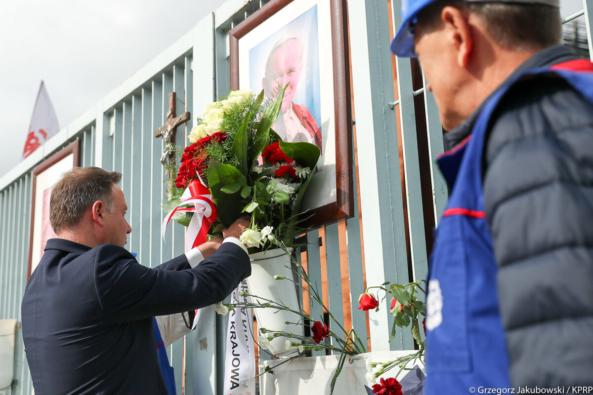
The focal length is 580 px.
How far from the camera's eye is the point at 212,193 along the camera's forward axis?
6.33 feet

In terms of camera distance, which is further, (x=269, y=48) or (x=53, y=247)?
(x=269, y=48)

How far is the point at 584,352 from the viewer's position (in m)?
0.54

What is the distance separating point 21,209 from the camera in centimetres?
500

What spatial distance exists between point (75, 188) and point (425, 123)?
4.32ft

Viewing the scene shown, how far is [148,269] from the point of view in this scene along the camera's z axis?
183 centimetres

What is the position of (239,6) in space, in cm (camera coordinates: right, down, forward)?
(-28, -93, 283)

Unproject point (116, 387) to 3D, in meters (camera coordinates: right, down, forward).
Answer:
(-0.56, 0.59, 1.81)

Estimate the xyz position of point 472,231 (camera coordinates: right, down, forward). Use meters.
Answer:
(0.21, 0.04, 0.69)

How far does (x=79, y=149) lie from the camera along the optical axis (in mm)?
4188

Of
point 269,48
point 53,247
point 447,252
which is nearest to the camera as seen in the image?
point 447,252

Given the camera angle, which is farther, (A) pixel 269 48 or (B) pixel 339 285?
(A) pixel 269 48

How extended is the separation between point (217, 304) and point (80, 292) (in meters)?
0.46

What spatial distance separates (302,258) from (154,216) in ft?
2.83

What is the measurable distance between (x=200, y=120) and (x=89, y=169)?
1.63ft

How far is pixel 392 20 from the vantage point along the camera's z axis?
84.6 inches

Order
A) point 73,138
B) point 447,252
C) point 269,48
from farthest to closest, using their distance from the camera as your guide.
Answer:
point 73,138 > point 269,48 > point 447,252

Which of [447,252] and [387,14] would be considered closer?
[447,252]

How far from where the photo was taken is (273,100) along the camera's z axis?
228 centimetres

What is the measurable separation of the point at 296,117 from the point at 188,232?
0.62 meters

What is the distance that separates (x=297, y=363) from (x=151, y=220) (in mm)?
1536

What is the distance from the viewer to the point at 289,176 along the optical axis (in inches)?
79.2

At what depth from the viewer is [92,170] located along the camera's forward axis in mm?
2240
